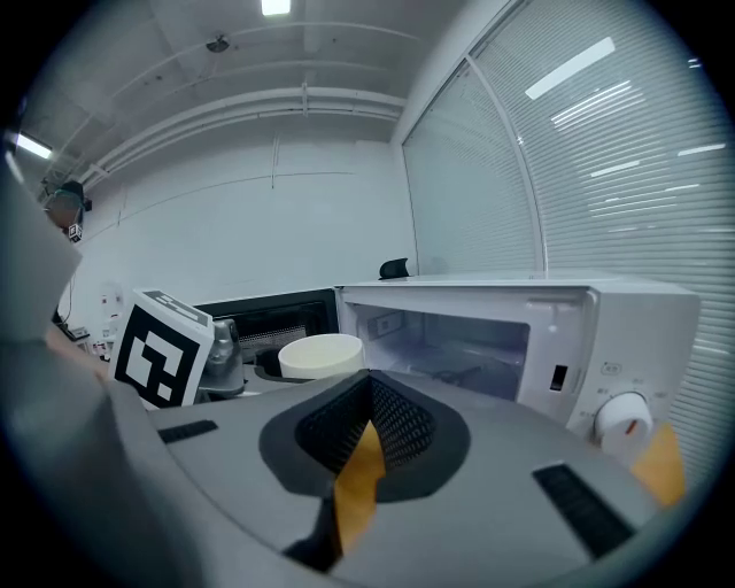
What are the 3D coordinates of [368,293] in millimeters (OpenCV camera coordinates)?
(-2, 5, 270)

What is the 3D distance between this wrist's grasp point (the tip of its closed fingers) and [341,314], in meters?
0.235

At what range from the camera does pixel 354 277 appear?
183.5 cm

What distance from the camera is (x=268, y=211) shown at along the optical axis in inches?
63.41

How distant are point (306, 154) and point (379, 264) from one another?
158.5cm

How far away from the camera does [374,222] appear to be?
186.1 centimetres

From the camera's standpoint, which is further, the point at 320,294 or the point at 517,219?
the point at 517,219

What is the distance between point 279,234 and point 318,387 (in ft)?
6.303

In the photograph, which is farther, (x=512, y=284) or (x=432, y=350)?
(x=432, y=350)

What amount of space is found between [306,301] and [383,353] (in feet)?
0.796

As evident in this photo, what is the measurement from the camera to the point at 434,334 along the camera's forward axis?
0.500 metres

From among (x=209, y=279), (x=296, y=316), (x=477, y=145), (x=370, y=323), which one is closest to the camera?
(x=296, y=316)

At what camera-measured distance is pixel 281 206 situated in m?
1.641

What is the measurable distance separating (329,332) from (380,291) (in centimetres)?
14.9

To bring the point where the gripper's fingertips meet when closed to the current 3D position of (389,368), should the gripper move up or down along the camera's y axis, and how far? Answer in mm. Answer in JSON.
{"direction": "down", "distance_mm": 139}

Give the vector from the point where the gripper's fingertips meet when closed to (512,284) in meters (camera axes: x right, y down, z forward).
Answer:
(0.126, -0.058, 0.013)

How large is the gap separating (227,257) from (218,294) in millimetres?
408

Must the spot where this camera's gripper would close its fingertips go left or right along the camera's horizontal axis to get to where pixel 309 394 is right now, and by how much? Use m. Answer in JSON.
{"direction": "left", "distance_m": 0.021}

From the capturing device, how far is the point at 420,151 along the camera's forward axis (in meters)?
1.325

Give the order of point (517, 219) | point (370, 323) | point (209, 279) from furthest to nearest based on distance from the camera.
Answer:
point (209, 279)
point (517, 219)
point (370, 323)

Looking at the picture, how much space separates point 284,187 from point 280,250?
0.722 meters

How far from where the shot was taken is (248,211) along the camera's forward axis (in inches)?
61.41

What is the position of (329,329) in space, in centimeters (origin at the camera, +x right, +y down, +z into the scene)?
(-7.8, 7.6, 32.8)

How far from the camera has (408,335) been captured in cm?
49.9

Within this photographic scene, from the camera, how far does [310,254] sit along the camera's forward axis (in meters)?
1.732

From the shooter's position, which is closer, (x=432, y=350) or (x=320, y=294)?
(x=320, y=294)

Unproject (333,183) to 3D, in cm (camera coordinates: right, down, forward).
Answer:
(-40.2, -121.0, 175.7)
